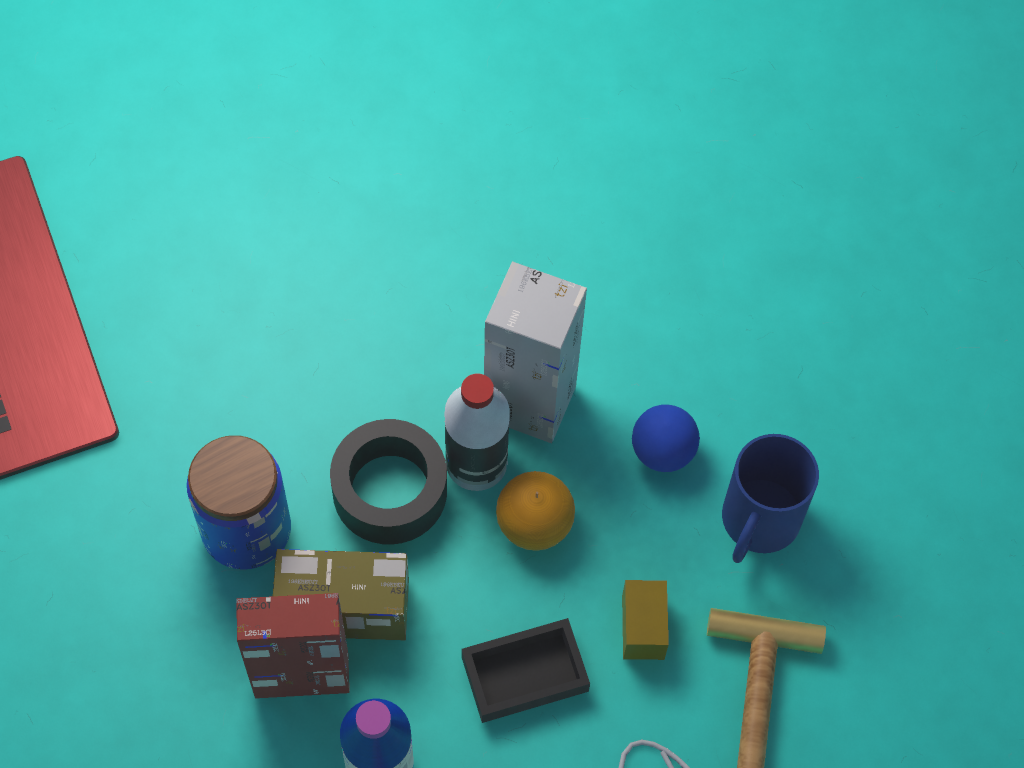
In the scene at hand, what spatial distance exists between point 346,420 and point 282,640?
1.092 feet

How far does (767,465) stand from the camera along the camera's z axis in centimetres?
201.5

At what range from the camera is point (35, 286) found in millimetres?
2116

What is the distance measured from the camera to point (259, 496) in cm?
188.7

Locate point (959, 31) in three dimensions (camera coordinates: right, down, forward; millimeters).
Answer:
(496, -391, 2290)

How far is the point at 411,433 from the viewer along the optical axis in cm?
201.4

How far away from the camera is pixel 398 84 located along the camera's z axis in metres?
2.245

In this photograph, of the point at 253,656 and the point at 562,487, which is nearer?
the point at 253,656

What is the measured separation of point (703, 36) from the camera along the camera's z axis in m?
2.280

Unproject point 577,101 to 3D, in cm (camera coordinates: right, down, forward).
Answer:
(7.1, -30.6, 224.0)

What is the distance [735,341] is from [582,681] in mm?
406

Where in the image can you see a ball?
(665, 438)

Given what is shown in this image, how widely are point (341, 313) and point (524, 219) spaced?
0.722 ft

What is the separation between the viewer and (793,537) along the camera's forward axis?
6.599 ft

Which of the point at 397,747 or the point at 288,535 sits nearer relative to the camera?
the point at 397,747

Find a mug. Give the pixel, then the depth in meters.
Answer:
[771, 484], 2.046 meters

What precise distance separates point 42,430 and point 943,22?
1075 millimetres

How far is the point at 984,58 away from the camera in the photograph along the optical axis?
7.464ft

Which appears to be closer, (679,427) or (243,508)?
(243,508)
